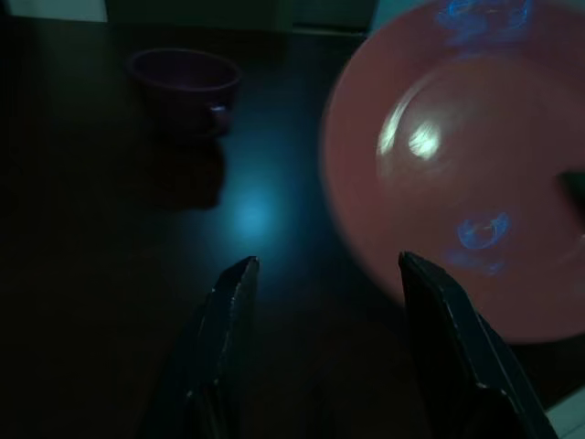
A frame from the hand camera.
Q: distance from camera to point (x=207, y=384) (millimeters)? A rough figure will do.
A: 65mm
Q: Determine whether point (x=494, y=135) or point (x=154, y=153) is closer to the camera.
A: point (x=494, y=135)
Q: Distance of point (x=571, y=198) from the lens (millimeters)? A rough figure will do.
A: 202mm
Q: Which of these two is further from the camera: point (x=223, y=298), point (x=199, y=132)?
A: point (x=199, y=132)
Q: Could you tell me how far apart point (x=223, y=298) and point (x=571, y=198) really are (millimeters)? A rough figure will do.
A: 207mm
Q: Estimate the true distance between point (x=154, y=153) and point (x=494, y=135). Measure in millimeters. A rough figure will do.
A: 267mm
Q: I want to know how far point (x=312, y=409) is from the camera. Measure in millimeters. A rough figure will do.
A: 180mm
